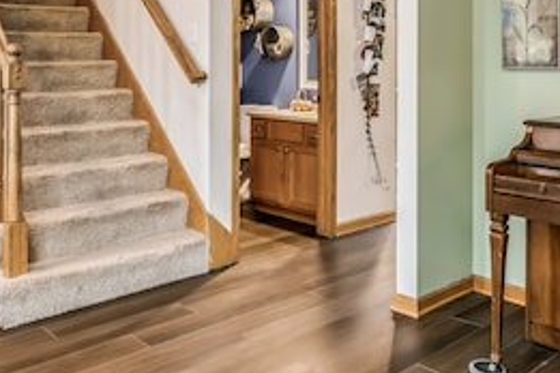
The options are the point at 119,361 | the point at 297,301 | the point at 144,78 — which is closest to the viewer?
the point at 119,361

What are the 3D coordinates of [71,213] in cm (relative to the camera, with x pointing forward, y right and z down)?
(366, -107, 11)

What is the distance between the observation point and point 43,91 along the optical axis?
4.36 m

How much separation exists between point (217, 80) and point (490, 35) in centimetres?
162

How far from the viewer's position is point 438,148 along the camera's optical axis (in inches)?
124

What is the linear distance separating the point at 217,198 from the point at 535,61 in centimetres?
201

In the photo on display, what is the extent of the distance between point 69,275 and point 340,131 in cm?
194

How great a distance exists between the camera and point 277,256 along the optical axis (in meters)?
4.19

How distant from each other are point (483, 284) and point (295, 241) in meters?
1.50

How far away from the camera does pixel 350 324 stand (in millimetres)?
3085

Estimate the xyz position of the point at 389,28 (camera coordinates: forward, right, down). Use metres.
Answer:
(4.66, 0.83, -1.18)

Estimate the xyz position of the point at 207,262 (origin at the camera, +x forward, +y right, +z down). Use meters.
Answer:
(3.88, -0.39, 0.41)

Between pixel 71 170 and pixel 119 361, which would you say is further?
pixel 71 170

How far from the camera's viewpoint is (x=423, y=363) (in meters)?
2.67

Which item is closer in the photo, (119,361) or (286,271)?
(119,361)

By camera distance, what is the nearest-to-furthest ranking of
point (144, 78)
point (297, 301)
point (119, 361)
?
point (119, 361) → point (297, 301) → point (144, 78)

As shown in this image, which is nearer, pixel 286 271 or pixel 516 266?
pixel 516 266

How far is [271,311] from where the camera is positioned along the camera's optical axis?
129 inches

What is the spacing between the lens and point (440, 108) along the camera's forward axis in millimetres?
3101

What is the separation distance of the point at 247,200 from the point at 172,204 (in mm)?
1647

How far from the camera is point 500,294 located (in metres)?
2.51

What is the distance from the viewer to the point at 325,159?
14.7 ft

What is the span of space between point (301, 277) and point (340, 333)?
2.54ft
